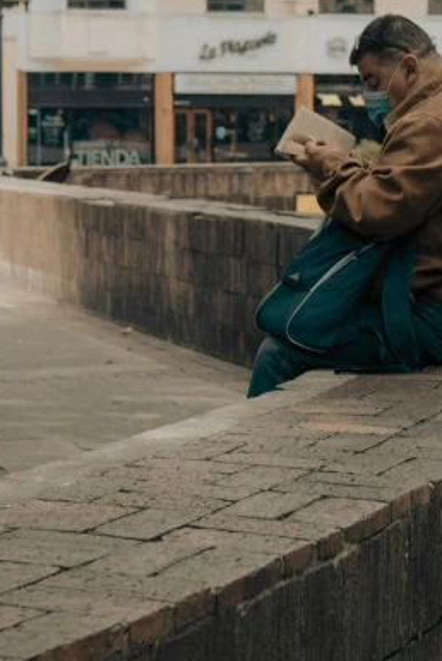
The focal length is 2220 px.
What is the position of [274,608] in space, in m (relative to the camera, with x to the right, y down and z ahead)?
(0.09, 0.44, 3.51)

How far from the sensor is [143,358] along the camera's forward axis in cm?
1171

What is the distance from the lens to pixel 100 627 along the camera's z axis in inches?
117

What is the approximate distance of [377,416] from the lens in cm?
542

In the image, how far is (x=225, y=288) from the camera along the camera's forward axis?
1158 centimetres

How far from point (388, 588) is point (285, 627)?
1.74ft

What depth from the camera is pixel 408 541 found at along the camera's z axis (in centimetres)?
416

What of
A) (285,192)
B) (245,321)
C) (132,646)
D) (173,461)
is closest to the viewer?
(132,646)

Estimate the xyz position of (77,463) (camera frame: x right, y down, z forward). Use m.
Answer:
(-0.30, 0.28, 4.70)

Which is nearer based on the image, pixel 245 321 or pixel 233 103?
pixel 245 321

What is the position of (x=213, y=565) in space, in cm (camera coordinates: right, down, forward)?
(-1, 37, 345)

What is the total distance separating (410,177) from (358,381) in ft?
1.97

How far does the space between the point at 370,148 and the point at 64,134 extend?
21.1m

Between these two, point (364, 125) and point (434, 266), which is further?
point (364, 125)

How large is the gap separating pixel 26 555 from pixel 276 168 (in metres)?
27.4

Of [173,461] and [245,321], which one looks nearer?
[173,461]

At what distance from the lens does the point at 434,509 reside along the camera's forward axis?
4.32 metres

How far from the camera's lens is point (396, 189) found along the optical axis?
629 centimetres

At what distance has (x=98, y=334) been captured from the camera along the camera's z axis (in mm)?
12943

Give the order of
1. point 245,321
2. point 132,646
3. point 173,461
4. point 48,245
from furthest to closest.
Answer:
point 48,245, point 245,321, point 173,461, point 132,646

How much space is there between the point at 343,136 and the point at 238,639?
371cm

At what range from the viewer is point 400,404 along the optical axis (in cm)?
566

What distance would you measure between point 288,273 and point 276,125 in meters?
48.9
